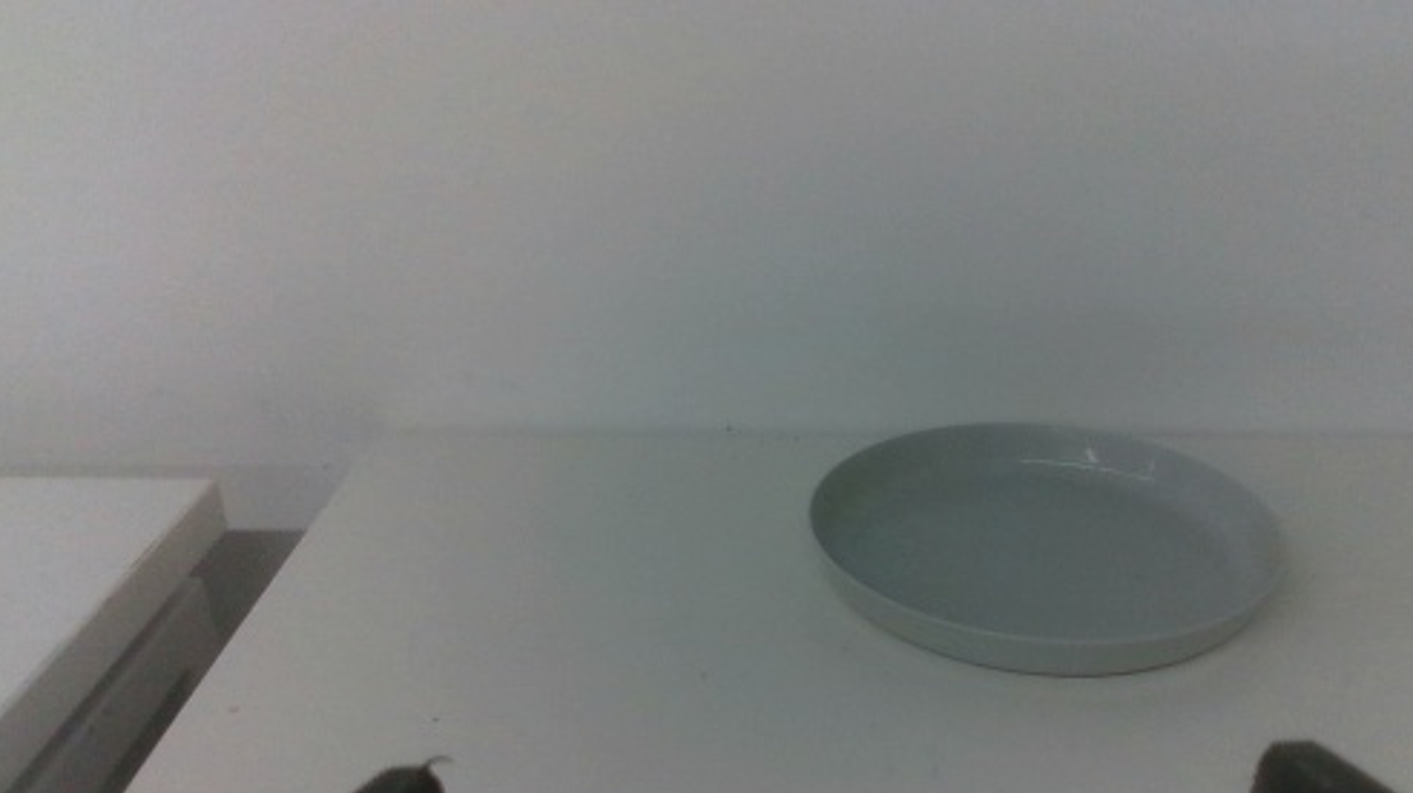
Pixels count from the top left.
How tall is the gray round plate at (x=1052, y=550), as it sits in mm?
19
